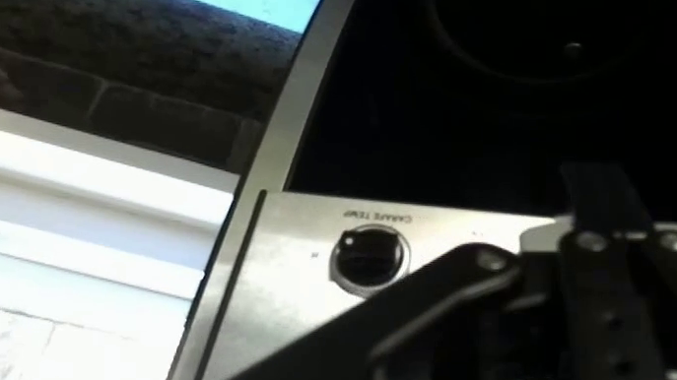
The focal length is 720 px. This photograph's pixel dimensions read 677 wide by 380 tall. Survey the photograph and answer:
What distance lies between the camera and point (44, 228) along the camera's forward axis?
53.9 centimetres

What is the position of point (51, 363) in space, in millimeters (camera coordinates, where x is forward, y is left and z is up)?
(578, 204, -125)

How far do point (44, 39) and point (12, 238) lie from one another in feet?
0.468

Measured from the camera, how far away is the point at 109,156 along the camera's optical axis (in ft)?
1.647

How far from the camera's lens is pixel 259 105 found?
1.792 feet

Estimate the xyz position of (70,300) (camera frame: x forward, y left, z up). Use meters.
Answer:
(0.584, 0.195, -0.081)

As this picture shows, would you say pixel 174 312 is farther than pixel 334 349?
Yes

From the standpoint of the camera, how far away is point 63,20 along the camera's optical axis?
0.517 metres

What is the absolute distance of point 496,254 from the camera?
0.391 feet

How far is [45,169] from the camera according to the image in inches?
20.54

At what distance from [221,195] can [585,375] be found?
435 mm

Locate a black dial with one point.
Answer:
[369,258]

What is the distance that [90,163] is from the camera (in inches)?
19.97

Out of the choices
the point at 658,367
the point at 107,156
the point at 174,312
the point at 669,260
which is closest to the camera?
the point at 658,367

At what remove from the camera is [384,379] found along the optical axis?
0.097 metres

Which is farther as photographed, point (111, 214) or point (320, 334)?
point (111, 214)

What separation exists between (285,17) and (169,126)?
13.6 cm
